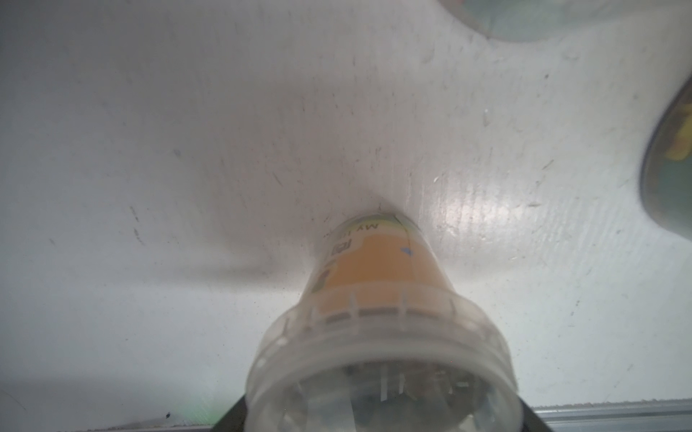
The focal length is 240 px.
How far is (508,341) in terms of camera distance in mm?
145

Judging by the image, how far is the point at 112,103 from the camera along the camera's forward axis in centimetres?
8.3

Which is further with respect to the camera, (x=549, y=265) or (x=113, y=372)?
(x=113, y=372)

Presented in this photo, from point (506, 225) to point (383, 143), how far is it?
0.06m

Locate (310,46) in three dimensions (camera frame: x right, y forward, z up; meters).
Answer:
(-0.018, 0.076, 0.055)

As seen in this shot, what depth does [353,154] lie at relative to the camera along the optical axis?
0.09m

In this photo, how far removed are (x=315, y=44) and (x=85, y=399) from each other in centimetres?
24.5

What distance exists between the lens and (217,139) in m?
0.09

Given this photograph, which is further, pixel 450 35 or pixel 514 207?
pixel 514 207

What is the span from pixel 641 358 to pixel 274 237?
9.48 inches

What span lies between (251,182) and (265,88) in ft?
0.11

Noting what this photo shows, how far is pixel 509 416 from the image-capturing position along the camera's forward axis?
6.6 cm

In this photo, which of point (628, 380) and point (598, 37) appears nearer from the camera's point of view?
point (598, 37)

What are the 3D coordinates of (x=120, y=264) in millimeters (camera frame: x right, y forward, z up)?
(-115, 112, -14)

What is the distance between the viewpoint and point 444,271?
0.12 m

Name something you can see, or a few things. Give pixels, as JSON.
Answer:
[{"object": "seed container", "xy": [378, 277]}]

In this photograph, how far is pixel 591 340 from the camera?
0.490ft

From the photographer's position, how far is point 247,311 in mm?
127
